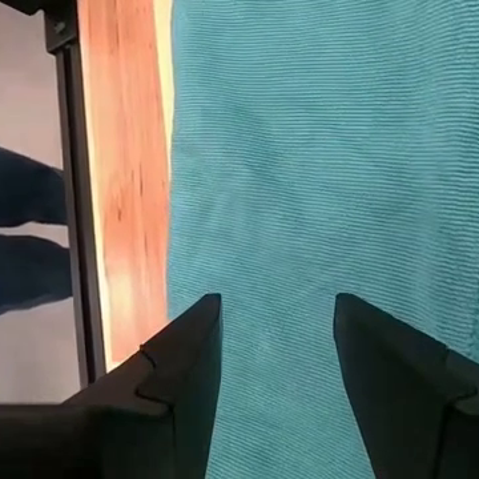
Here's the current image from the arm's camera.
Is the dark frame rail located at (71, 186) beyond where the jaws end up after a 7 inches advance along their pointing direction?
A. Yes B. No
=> B
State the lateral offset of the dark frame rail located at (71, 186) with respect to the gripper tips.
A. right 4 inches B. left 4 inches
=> B
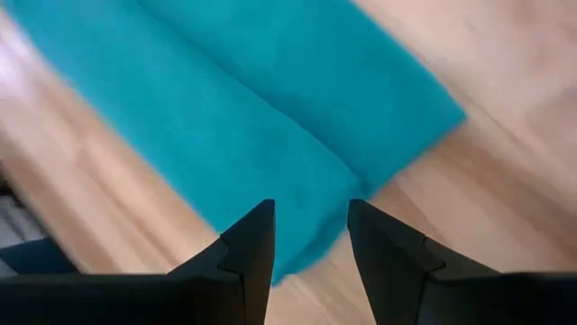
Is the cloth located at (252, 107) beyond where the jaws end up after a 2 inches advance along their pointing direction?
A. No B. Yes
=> B
